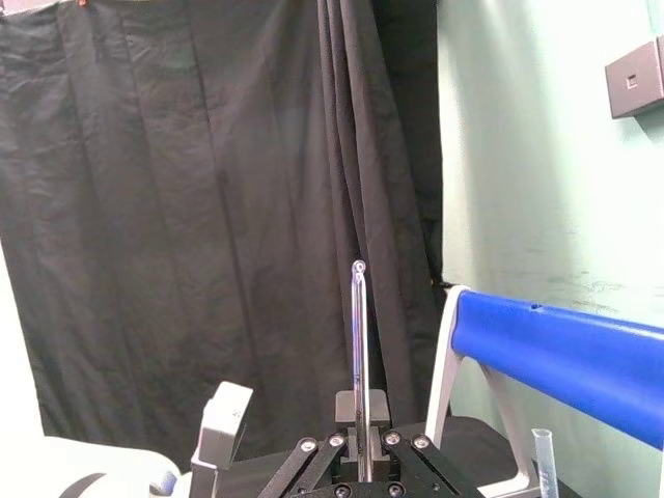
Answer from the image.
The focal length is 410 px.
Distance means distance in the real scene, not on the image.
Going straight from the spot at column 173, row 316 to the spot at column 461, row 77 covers 1060 millimeters.
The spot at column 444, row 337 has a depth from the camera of 490 millimeters.
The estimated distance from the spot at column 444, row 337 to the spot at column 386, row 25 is 963 millimeters.
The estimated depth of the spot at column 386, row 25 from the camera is 1116 millimeters.
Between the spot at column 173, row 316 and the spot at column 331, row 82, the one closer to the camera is the spot at column 331, row 82.
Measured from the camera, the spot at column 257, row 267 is 1165 millimeters away.
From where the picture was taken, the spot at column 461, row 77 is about 1126 millimeters away.
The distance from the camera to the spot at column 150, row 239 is 1180 millimeters.
